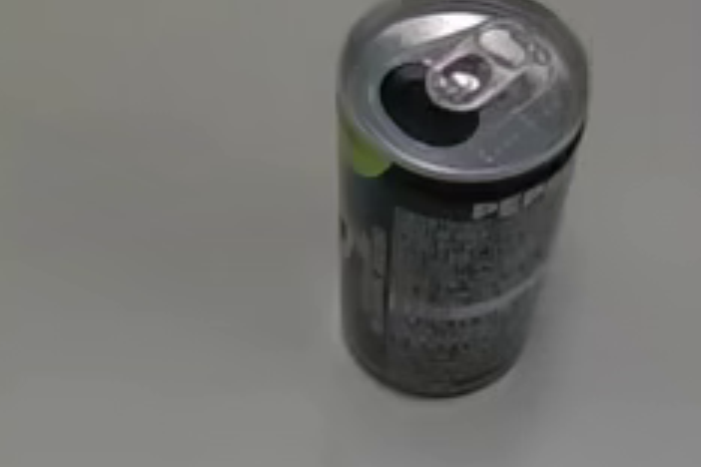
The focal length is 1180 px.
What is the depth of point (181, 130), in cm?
36.4
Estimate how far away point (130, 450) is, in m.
0.310
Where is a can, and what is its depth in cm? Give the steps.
Location: (456, 142)
Edges: (343, 188), (564, 188)
Span in pixels = 564 - 343 = 221 px
Actual span ≈ 4.7 cm
Distance from the camera = focal length · actual span / span in pixels = 1180 · 4.7 / 221 = 25.1 cm
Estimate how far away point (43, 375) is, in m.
0.321
